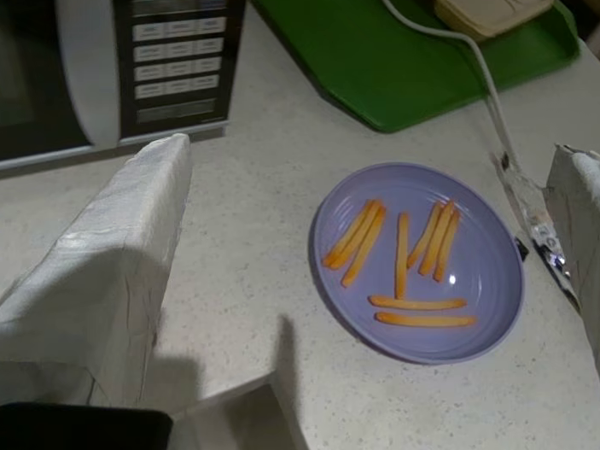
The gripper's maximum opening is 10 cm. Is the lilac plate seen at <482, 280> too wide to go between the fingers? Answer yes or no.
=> Yes.
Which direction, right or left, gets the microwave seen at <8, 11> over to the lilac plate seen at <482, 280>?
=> right
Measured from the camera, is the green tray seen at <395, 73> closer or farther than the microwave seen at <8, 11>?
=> farther
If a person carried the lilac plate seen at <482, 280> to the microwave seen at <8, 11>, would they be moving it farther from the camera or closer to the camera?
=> closer
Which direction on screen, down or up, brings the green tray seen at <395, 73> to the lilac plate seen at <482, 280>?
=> down
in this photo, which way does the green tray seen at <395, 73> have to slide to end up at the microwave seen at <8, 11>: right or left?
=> left
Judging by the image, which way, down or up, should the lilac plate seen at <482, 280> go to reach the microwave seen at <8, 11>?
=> up
